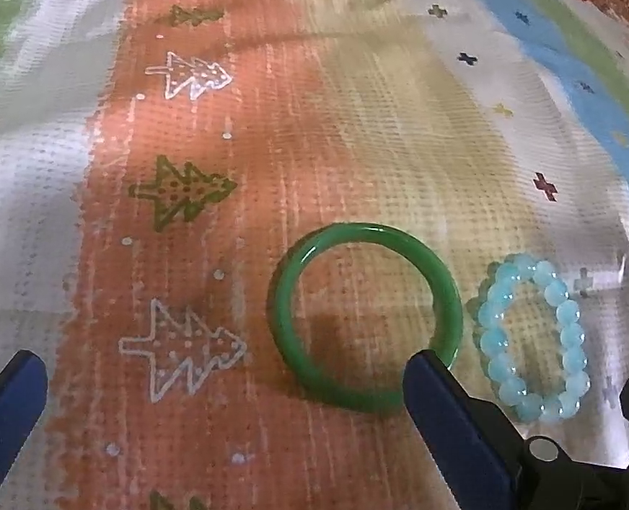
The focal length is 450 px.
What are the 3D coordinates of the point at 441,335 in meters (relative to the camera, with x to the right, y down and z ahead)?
(0.050, 0.031, 0.166)

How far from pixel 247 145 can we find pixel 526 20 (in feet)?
1.201

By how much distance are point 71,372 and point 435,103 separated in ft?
0.745

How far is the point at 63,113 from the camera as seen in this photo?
173mm

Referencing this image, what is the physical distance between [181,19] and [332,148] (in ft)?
0.419

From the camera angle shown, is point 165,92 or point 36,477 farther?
point 165,92

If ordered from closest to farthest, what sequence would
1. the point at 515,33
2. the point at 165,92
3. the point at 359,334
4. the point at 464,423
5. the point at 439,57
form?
the point at 464,423 < the point at 359,334 < the point at 165,92 < the point at 439,57 < the point at 515,33

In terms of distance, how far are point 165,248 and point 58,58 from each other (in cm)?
13.7

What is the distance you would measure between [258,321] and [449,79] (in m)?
0.201

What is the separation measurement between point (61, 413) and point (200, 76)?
16.9cm

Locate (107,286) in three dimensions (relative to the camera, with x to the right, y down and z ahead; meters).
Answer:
(-0.072, 0.012, 0.144)

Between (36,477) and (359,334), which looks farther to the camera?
(359,334)

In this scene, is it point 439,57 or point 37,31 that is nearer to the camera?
point 37,31

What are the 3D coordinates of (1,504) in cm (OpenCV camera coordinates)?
(-9.1, 8.0, 9.5)

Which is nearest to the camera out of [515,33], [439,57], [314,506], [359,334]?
[314,506]

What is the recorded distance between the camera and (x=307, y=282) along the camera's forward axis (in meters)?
0.166

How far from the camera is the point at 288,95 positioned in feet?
0.705

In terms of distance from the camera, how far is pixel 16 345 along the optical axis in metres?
0.123

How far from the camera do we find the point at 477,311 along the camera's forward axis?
175 millimetres

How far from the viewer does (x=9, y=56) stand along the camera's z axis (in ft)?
0.615

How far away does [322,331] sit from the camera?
0.159 metres

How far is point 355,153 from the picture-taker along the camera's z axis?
203 millimetres

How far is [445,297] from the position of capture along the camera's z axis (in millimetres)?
174
